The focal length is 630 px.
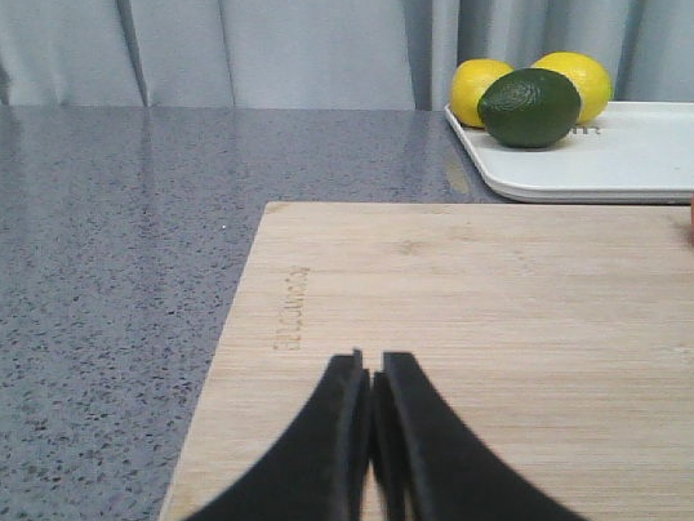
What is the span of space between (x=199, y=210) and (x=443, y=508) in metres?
0.360

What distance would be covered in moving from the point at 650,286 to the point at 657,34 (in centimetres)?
50.6

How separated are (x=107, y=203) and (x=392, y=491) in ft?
1.218

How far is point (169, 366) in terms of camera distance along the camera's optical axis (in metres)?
0.257

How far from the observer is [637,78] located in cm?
70.3

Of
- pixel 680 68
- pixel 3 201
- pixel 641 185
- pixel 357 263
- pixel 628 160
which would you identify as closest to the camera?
pixel 357 263

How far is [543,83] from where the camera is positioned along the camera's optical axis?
49.7 centimetres

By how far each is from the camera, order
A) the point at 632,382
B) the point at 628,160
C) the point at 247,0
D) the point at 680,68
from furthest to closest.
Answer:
the point at 680,68
the point at 247,0
the point at 628,160
the point at 632,382

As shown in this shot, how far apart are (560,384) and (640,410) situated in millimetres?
26

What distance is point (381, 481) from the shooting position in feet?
0.352

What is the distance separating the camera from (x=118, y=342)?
0.273m

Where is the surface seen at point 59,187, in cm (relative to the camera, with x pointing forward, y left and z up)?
(44.6, 19.8, 5.0)

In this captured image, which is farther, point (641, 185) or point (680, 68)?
point (680, 68)

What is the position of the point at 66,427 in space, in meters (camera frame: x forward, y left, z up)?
(0.225, 0.097, -0.057)

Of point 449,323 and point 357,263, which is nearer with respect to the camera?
point 449,323

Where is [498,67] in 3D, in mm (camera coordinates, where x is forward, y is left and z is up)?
(566, -137, 175)

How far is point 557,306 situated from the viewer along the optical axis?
27.1 cm

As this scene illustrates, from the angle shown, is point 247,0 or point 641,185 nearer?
point 641,185

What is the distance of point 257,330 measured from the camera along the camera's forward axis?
25.1 centimetres

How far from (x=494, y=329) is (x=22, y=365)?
0.618 ft

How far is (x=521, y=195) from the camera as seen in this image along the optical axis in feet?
1.369

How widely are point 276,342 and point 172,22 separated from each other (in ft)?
1.561

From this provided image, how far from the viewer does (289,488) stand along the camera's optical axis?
7.4 centimetres
